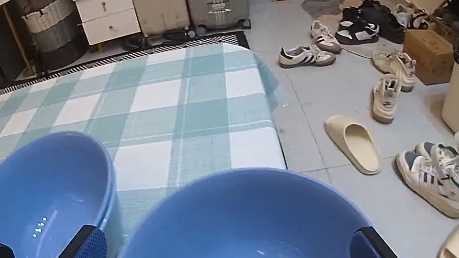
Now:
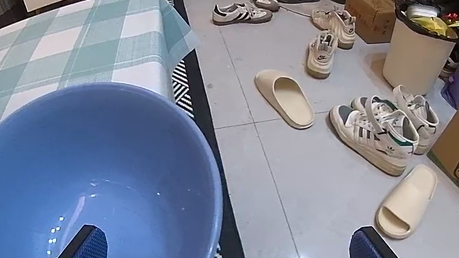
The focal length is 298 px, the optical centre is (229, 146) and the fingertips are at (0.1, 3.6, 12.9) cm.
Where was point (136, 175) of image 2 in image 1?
[288, 245]
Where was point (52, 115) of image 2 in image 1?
[215, 194]
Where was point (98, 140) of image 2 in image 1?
[257, 217]
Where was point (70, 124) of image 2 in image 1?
[232, 203]
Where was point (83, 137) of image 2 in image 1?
[243, 214]
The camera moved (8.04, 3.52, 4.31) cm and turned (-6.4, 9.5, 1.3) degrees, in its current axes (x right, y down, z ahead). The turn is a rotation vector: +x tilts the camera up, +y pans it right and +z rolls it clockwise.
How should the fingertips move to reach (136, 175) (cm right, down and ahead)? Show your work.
Match in image 1: (288, 245)
Lens distortion: too large to triangulate
Estimated depth ~ 20.4 cm
Right of the camera ~ -6.6 cm
Down from the camera ~ 2.1 cm
Offset = (right, down, depth) - fingertips = (-6.6, 2.1, 20.4) - (0.1, 3.6, 12.9) = (-6.7, -1.5, 7.5) cm
Between the fingers? no
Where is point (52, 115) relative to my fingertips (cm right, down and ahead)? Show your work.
Match in image 1: (215, 194)
Lens distortion: too large to triangulate
Estimated depth ~ 18.9 cm
Right of the camera ~ -12.9 cm
Down from the camera ~ -2.3 cm
Offset = (right, down, depth) - fingertips = (-12.9, -2.3, 18.9) - (0.1, 3.6, 12.9) = (-13.0, -5.9, 6.0) cm
Between the fingers? no
